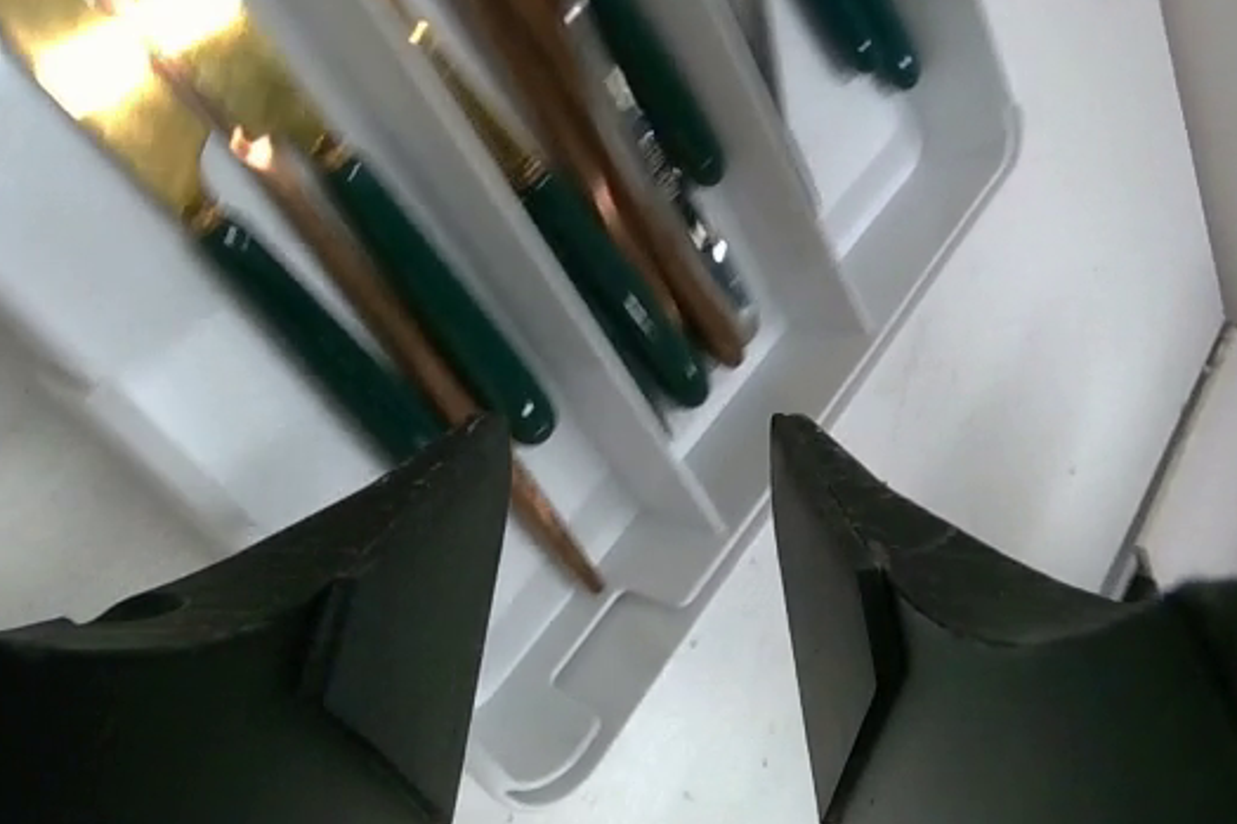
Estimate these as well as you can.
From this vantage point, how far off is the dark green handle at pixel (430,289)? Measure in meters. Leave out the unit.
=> 0.205
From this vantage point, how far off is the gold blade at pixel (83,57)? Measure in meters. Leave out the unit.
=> 0.162
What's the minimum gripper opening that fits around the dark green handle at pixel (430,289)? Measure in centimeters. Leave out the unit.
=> 1.3
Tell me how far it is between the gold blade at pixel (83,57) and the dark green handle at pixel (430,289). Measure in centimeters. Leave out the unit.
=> 7.7
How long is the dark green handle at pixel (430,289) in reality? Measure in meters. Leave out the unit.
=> 0.080
